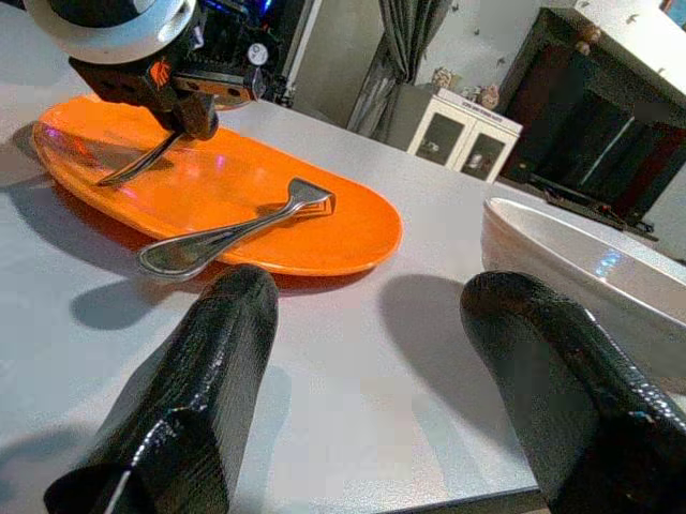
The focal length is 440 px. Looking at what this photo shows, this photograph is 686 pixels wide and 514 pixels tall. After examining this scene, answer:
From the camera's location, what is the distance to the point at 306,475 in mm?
117

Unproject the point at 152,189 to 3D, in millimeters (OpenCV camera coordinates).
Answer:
(-99, -33, 231)

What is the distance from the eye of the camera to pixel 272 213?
220 millimetres

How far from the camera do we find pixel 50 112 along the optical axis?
0.24 m

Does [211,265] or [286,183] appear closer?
[211,265]

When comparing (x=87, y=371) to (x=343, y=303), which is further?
(x=343, y=303)

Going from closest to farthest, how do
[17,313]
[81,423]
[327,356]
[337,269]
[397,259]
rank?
[81,423], [17,313], [327,356], [337,269], [397,259]

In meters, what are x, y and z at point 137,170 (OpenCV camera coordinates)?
(-0.103, -0.041, 0.222)

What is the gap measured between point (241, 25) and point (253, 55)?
2.85 inches

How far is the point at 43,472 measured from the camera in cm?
9.3

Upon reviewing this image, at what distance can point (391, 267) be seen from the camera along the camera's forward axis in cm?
27.7

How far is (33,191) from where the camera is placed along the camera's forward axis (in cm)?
19.1

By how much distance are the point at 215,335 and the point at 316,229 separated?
0.677 feet

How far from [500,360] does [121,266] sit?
0.14 metres

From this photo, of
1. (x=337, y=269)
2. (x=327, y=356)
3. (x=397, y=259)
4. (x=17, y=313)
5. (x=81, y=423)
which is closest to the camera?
(x=81, y=423)

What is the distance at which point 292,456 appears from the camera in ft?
0.40

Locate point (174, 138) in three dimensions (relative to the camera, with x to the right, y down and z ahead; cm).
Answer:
(-9.7, -6.6, 25.4)

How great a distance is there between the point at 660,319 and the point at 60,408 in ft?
0.69

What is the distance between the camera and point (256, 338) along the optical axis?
8.4cm

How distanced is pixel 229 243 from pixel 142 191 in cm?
7.3

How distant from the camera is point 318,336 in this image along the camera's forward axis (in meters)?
0.18

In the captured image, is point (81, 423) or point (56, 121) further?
point (56, 121)

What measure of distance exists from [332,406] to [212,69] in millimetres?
161
